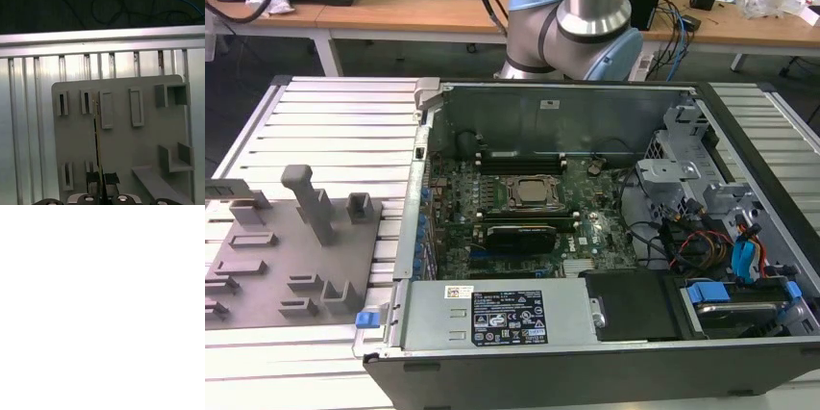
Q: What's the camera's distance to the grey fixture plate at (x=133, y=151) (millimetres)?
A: about 364 mm
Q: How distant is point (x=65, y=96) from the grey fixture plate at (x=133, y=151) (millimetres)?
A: about 139 mm
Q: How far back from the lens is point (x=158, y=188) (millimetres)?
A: about 288 mm
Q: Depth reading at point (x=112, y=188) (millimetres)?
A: about 138 mm
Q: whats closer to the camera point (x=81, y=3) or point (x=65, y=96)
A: point (x=65, y=96)
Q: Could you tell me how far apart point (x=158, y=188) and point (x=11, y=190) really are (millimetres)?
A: about 225 mm
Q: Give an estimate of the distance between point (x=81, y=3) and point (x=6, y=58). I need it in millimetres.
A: about 946 mm
